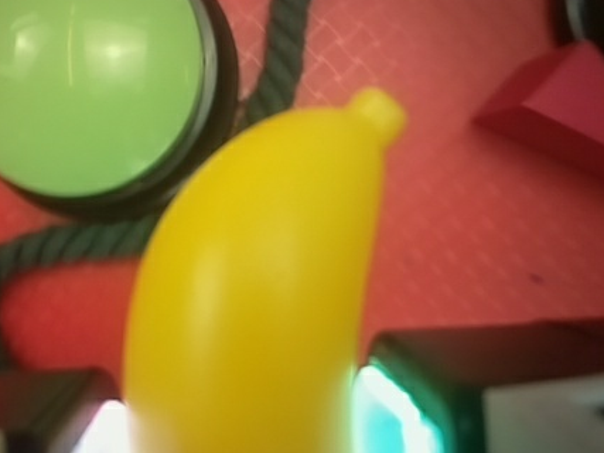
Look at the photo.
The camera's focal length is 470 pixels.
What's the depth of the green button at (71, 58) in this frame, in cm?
11.2
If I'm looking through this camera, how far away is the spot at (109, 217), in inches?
5.5
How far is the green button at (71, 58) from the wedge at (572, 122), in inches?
5.2
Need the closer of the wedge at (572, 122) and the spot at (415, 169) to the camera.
wedge at (572, 122)
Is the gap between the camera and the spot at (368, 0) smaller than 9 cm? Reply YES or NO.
NO
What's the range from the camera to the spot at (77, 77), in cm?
11.3
